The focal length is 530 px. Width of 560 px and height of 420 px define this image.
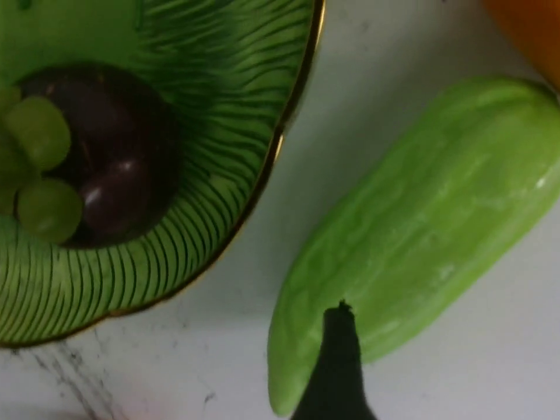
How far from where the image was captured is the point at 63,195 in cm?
16.4

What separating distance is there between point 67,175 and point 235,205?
5.6 cm

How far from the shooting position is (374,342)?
0.175 meters

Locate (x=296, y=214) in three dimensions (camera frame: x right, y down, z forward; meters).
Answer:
(0.007, 0.002, 0.213)

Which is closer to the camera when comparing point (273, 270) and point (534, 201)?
point (534, 201)

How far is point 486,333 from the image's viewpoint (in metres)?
0.205

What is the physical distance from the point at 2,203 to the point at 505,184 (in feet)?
0.504

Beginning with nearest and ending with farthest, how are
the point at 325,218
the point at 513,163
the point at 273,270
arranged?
the point at 513,163, the point at 325,218, the point at 273,270

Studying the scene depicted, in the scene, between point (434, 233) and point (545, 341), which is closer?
point (434, 233)

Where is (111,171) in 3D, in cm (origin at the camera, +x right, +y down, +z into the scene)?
(-5.4, -1.2, 16.8)

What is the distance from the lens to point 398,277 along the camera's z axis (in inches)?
6.45

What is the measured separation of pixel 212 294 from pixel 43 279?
0.240 feet

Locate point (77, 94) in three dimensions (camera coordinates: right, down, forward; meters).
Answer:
(-0.066, -0.037, 0.171)

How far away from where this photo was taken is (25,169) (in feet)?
0.540

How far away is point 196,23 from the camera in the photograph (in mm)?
194

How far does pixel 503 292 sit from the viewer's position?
201 millimetres

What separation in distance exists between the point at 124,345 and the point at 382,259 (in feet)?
0.475

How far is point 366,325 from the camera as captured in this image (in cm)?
17.0

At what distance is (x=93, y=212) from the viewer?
0.171m

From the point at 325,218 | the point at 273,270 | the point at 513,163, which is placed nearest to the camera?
the point at 513,163

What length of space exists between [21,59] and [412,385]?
0.206 meters

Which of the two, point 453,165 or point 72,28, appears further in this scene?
point 72,28
